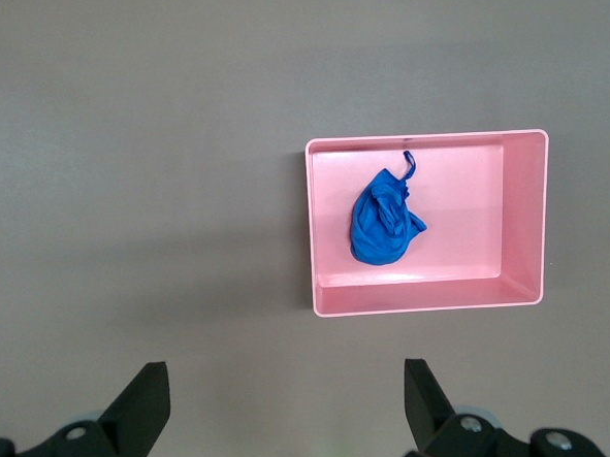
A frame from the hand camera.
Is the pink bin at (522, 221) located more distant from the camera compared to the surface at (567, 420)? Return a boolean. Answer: False
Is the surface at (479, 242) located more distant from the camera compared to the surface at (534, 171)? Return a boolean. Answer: True
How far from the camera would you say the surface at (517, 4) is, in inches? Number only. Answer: 22.5
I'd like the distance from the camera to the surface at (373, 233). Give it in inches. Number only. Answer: 23.2
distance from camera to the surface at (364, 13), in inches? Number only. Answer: 22.6
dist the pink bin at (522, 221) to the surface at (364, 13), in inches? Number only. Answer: 15.0
